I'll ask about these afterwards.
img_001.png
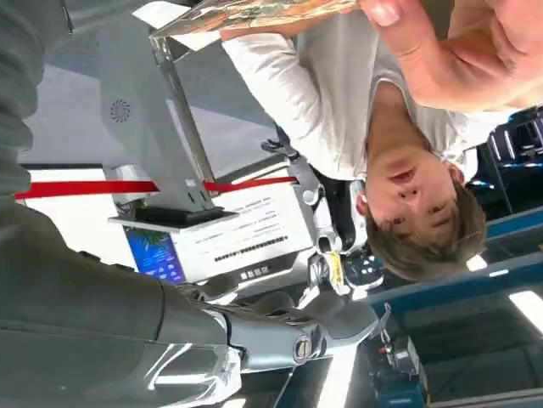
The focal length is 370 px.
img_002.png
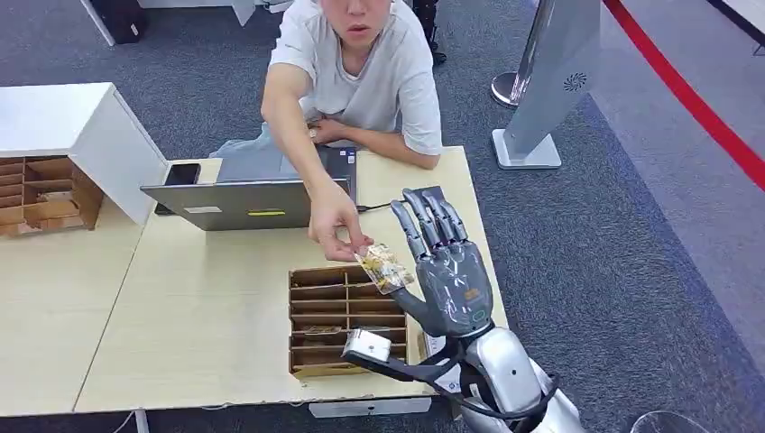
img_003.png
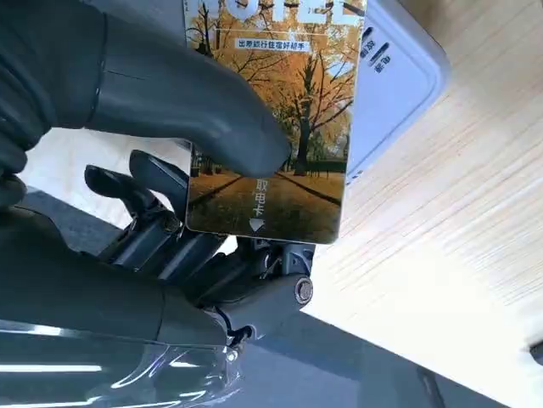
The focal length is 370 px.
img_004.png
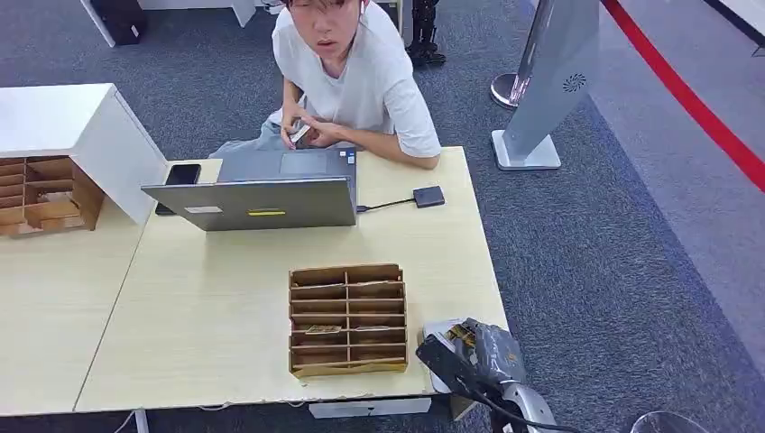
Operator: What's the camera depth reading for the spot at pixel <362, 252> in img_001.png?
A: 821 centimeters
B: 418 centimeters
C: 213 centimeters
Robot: C
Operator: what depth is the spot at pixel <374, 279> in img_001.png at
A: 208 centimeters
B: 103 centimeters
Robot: A
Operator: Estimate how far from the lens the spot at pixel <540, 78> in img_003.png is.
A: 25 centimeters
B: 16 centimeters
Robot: B
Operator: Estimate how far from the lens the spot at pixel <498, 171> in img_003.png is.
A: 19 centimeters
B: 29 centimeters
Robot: A
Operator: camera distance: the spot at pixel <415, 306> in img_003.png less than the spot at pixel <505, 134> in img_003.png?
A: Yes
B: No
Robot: B
